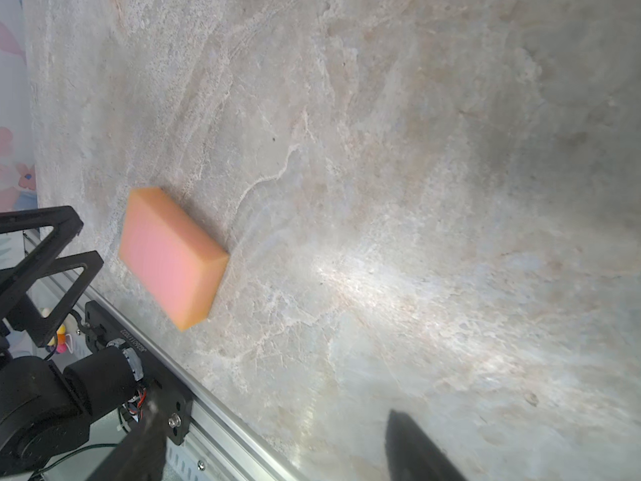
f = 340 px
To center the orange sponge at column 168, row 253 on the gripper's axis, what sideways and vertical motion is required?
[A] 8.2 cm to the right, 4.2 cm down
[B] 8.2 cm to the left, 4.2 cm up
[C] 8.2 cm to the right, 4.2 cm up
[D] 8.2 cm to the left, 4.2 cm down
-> [D] 8.2 cm to the left, 4.2 cm down
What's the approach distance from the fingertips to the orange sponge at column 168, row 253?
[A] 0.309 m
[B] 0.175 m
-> [B] 0.175 m
